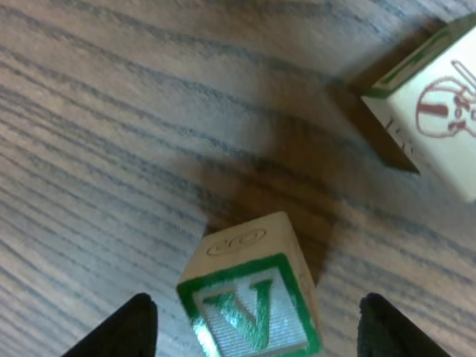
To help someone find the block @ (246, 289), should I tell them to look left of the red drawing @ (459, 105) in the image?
yes
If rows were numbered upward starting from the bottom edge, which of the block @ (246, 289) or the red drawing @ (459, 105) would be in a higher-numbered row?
the red drawing
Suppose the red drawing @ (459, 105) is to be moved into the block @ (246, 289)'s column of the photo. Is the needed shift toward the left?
yes
